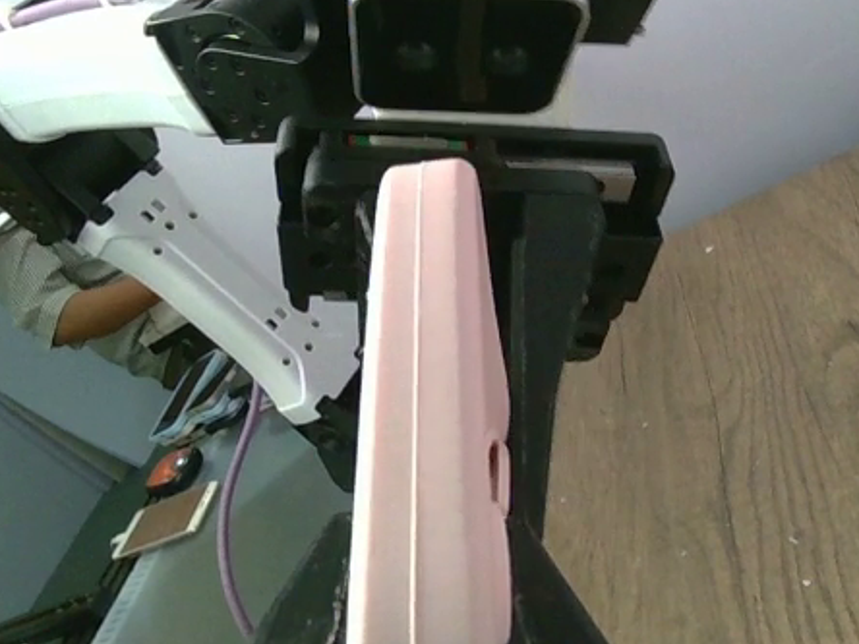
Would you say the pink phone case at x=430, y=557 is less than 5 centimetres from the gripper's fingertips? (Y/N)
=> Y.
